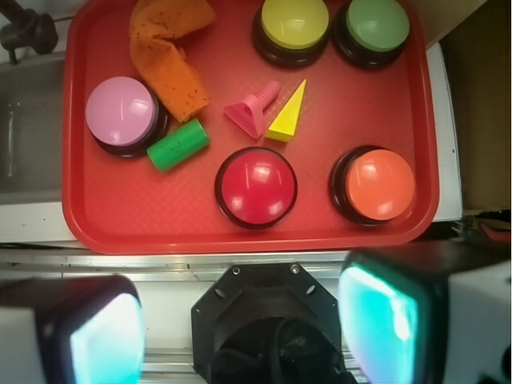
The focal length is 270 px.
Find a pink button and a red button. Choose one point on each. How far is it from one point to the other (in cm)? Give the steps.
Pink button: at (122, 114), depth ≈ 25.8 cm
Red button: at (256, 186), depth ≈ 25.9 cm
Gap across the image ≈ 15.2 cm
Depth gap = 25.9 - 25.8 = 0.1 cm
Distance = √(gap across the image² + depth gap²) = √(15.2² + 0.1²) = 15.2 cm
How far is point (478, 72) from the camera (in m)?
0.273
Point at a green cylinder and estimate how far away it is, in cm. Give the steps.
Location: (178, 145)
Opposite edges: (152, 162), (204, 129)
Apparent span = √((204 - 152)² + (162 - 129)²) = 62 px
Physical span ≈ 6.2 cm
Distance = focal length · physical span / apparent span = 270 · 6.2 / 62 = 27.0 cm
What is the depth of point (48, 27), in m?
0.276
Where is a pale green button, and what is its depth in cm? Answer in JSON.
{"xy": [376, 28], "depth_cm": 26.8}
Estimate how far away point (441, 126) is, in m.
0.300
